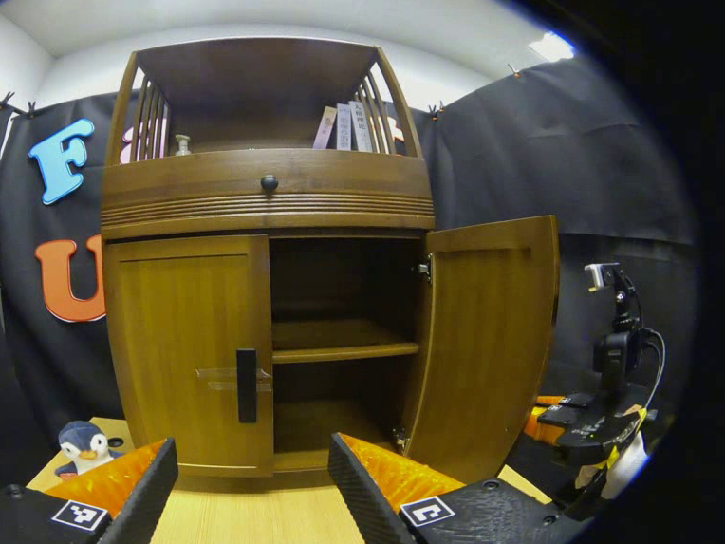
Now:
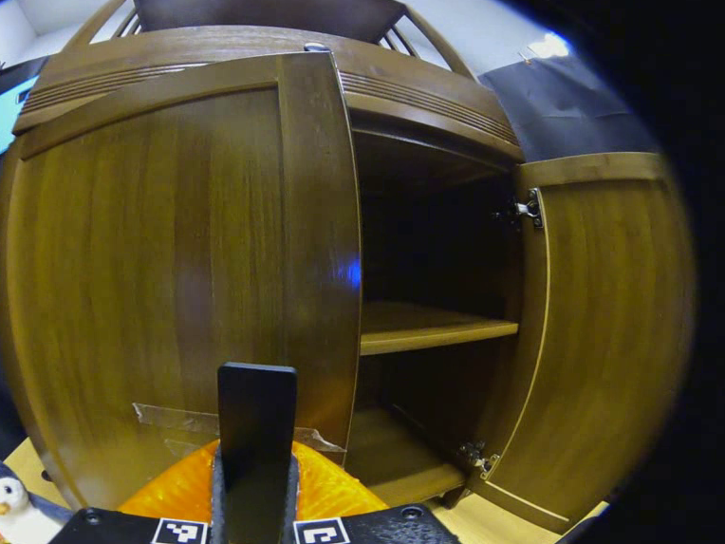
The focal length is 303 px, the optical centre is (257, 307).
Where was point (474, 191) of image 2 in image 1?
[404, 248]
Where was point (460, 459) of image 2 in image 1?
[392, 439]
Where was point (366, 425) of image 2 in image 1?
[341, 408]
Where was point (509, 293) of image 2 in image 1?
[417, 323]
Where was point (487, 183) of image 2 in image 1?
[410, 244]
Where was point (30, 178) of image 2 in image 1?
[125, 274]
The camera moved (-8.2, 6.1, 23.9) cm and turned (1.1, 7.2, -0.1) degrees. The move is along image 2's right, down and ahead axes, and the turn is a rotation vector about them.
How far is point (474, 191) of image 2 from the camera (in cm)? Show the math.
In image 1: (404, 248)
Lens distortion: too large to triangulate
Depth by eye ≈ 29.8 cm
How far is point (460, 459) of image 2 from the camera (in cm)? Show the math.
In image 1: (392, 439)
Lens distortion: too large to triangulate
Depth by eye ≈ 31.6 cm
